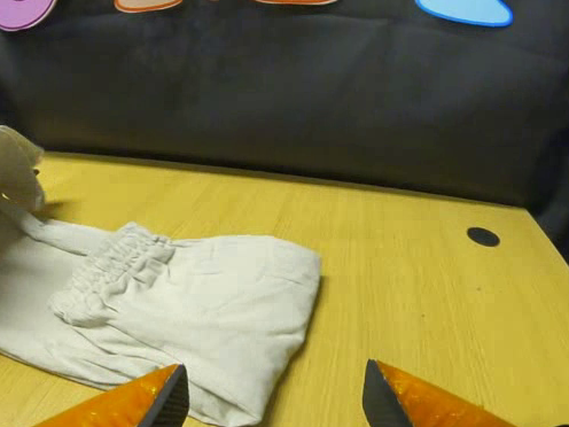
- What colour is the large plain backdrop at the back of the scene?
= The backdrop is black.
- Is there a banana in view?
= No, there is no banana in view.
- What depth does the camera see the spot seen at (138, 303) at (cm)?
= 31.8
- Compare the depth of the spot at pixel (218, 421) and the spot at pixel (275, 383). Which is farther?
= spot at pixel (275, 383)
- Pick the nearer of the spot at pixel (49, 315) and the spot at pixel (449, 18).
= spot at pixel (49, 315)
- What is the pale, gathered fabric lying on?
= On the wooden table
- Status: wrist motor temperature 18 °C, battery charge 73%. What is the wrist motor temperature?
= 18 °C
